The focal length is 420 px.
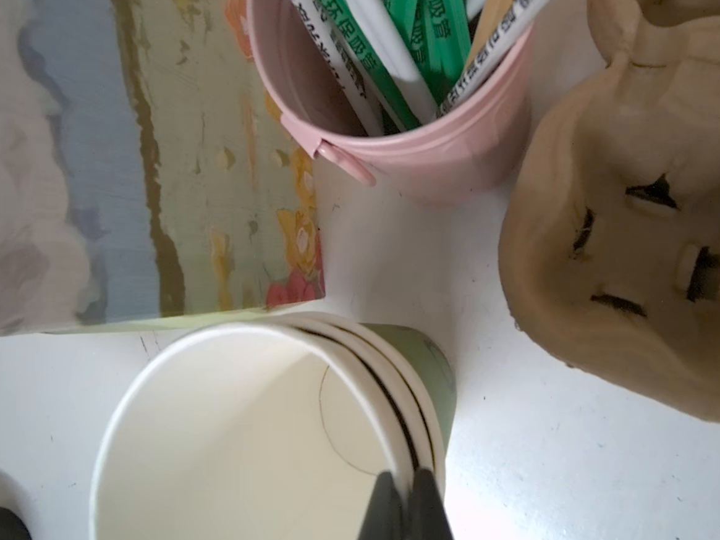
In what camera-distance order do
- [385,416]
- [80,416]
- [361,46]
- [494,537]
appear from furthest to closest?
1. [80,416]
2. [494,537]
3. [361,46]
4. [385,416]

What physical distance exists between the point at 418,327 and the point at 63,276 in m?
0.161

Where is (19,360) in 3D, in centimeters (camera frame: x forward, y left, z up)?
(35.0, 25.6, -6.3)

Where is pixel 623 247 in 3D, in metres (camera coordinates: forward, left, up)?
(0.164, -0.112, 0.009)

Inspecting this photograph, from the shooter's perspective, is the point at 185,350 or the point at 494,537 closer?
the point at 185,350

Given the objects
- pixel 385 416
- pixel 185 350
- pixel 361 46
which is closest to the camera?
pixel 385 416

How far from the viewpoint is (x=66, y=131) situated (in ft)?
0.409

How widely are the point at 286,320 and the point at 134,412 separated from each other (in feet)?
0.144

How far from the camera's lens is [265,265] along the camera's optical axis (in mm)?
205

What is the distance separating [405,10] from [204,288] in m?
0.120

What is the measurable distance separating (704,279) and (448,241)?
11.7 centimetres

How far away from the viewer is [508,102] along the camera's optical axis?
13.1cm

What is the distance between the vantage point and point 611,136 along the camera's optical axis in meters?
0.147

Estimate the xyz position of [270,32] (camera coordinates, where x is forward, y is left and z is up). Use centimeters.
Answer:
(14.4, 3.0, 7.6)

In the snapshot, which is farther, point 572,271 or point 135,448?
point 572,271

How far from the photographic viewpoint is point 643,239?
6.36 inches

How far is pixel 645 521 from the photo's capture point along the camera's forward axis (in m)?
0.190

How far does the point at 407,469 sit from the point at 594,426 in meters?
0.157

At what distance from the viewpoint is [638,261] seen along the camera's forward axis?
0.529ft

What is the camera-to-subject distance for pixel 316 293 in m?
0.245

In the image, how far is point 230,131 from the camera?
18.8 centimetres

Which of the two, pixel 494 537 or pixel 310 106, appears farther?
pixel 494 537
